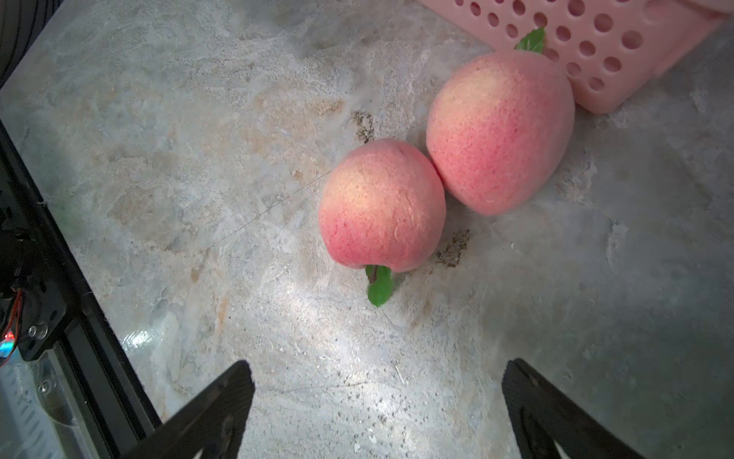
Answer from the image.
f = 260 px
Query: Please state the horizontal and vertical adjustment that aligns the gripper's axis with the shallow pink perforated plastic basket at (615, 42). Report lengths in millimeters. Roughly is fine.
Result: right: 116, up: 107
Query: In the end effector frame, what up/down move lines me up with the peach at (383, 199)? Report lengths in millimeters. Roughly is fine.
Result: up: 44
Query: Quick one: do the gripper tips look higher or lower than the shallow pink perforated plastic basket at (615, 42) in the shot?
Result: Lower
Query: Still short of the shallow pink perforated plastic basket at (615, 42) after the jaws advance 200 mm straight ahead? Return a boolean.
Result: False
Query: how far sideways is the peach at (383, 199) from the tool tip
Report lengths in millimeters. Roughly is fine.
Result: right: 5
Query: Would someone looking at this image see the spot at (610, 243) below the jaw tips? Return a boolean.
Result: False
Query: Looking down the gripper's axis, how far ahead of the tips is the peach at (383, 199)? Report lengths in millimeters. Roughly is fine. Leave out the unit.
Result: 53
